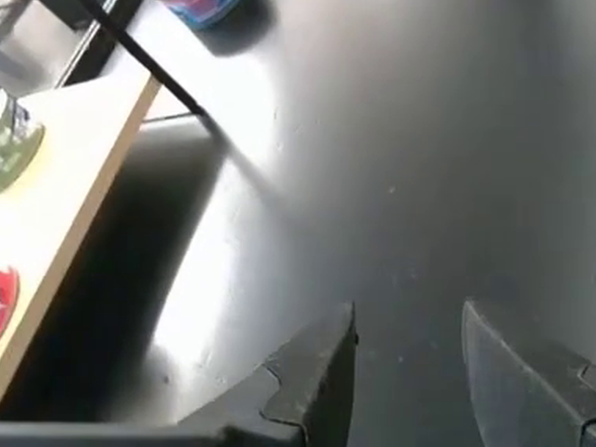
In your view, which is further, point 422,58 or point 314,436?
point 422,58

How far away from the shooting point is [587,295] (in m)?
0.184

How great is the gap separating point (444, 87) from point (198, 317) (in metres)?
0.192

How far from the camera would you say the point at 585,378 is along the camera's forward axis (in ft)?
0.211

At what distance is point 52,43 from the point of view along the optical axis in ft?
11.470

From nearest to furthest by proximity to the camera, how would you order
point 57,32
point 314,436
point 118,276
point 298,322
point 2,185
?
point 314,436
point 298,322
point 118,276
point 2,185
point 57,32

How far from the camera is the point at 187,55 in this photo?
1.564 ft

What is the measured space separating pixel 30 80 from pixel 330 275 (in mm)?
3608

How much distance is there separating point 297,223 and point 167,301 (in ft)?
0.316

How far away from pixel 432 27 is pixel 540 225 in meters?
0.164

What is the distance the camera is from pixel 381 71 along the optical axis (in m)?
0.319

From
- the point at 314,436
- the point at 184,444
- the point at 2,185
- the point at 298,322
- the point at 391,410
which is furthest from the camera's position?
the point at 2,185

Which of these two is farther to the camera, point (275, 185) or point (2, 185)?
point (2, 185)

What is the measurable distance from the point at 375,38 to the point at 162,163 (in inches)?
7.25

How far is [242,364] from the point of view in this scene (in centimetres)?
26.4

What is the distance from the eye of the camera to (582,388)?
62 mm

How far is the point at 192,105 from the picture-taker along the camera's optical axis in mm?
410

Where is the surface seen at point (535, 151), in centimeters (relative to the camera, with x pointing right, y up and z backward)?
(11.2, 3.4, -22.8)

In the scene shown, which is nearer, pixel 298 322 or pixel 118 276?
pixel 298 322

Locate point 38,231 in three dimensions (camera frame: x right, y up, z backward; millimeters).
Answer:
(-169, -6, -361)

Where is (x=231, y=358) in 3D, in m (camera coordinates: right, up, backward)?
(-0.034, -0.070, -0.270)

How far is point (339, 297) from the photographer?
0.824 feet

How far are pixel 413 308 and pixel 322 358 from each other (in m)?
0.158
